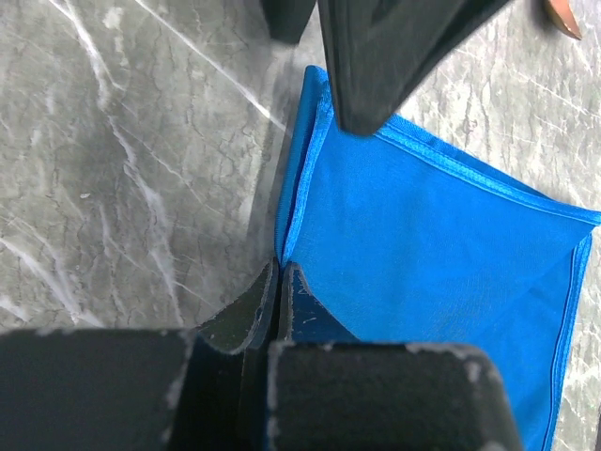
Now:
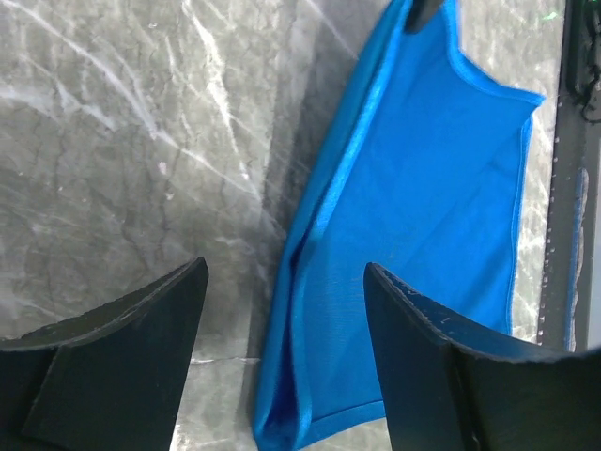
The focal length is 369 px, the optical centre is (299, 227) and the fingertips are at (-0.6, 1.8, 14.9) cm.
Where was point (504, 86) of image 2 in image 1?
[550, 200]
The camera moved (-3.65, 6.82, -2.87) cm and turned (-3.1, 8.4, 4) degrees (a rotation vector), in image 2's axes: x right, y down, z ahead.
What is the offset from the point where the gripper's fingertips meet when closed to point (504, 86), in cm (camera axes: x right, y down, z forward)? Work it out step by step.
Same point in image 1: (550, 200)
Lens distortion: small
With the camera's turn undone = (550, 200) rotated by (3.1, -8.4, -4) degrees = (476, 168)
Parallax in y = 168 - 86 = 82 px
Pixels from centre = 168 - 227 = -59 px
Depth = (focal length × move down - pixels from centre × move ahead) / parallax = (369 × 6.82 - (-59) × (-2.87)) / 82 = (2516.58 - 169.33) / 82 = 2347.25 / 82 = 28.6 cm
Right of the camera ≈ 16.1 cm
Down from the camera ≈ -11.1 cm
Offset = (right, down, depth) - fingertips = (16.1, -11.1, 28.6) - (-0.6, 1.8, 14.9) = (16.7, -12.9, 13.7) cm
If I closed now, would that point be between the fingertips? no
